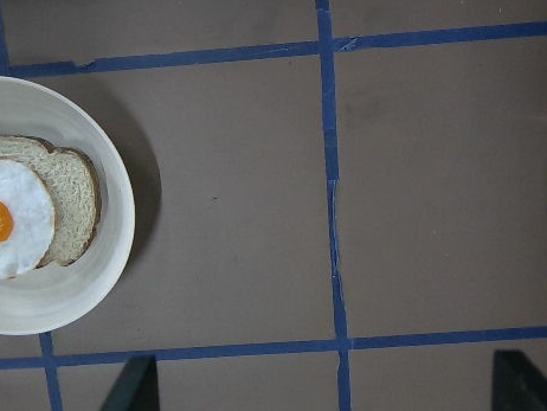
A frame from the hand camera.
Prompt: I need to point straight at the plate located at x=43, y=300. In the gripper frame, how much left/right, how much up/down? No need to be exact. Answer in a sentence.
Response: It's 20 cm left and 8 cm down in the gripper's frame.

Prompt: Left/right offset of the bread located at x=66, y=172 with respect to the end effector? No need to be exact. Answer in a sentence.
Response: I need to move sideways to line up with the bread located at x=66, y=172, and the move is 17 cm left.

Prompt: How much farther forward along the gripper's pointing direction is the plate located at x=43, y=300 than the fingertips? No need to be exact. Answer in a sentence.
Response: The axial distance from the jaws to the plate located at x=43, y=300 is 27 cm.

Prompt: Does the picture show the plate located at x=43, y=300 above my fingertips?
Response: Yes.

